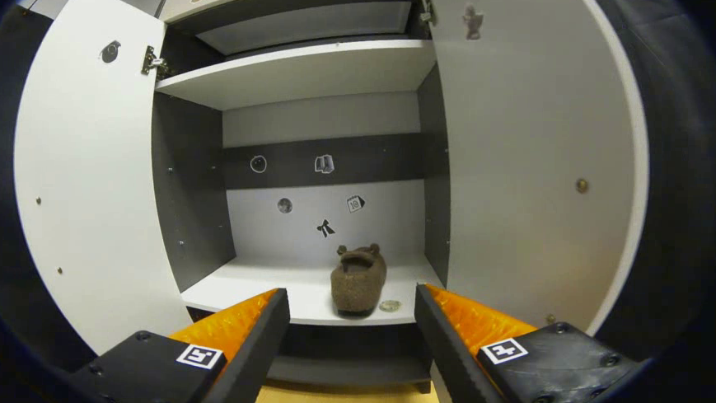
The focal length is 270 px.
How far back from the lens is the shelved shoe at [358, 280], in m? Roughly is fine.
approx. 0.37 metres
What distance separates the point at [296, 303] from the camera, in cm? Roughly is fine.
approx. 43 centimetres
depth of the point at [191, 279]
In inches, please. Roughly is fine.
approx. 17 inches
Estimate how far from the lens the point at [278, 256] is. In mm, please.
approx. 664 millimetres
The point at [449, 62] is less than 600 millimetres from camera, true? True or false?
true
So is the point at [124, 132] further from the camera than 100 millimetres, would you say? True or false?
true
